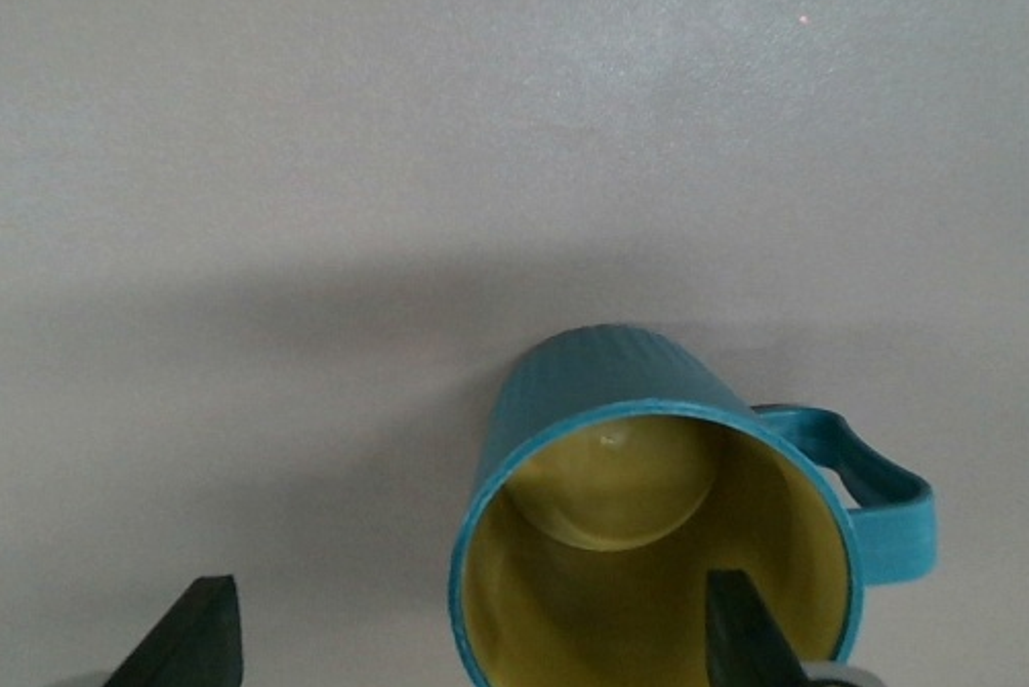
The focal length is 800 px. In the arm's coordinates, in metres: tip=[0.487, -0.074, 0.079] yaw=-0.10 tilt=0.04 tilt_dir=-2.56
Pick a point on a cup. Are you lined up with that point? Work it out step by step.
Cup: at (652, 591)
Where the gripper would land: (473, 587)
Gap right in the image ≈ 0.045 m
Gap up in the image ≈ -0.033 m
Image right, in the arm's axes = (cos(yaw), sin(yaw)) = (cos(-0.10), sin(-0.10)) = (0.995, -0.100)
Image up, in the arm's axes = (-sin(yaw), cos(yaw)) = (0.100, 0.995)
Move = gap right × image right + gap up × image up = 0.045 × (0.995, -0.100) + (-0.033) × (0.100, 0.995) = (0.041, -0.037) m
Target = tip + move = (0.487, -0.074) + (0.041, -0.037) = (0.528, -0.111) m
Length of the move = √(0.041² + (-0.037)²) = 0.055 m
Lined up (within 0.02 m)? 0.055 ≥ 0.02, so no
